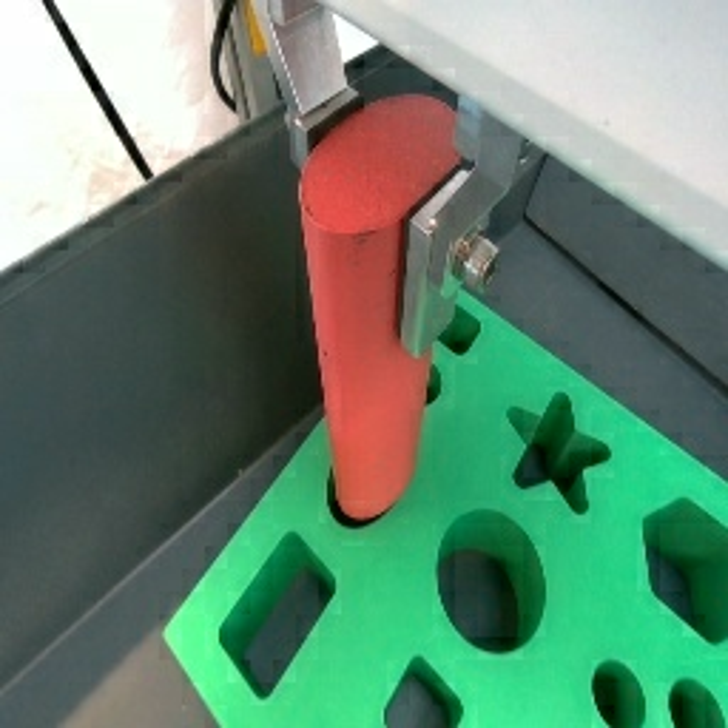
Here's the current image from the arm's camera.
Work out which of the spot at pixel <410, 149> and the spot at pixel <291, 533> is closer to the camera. the spot at pixel <410, 149>
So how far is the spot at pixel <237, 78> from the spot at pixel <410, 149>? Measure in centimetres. approx. 21.7 cm
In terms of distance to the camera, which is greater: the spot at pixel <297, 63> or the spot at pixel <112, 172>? the spot at pixel <112, 172>
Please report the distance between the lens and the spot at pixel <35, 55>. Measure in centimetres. approx. 24.3 cm
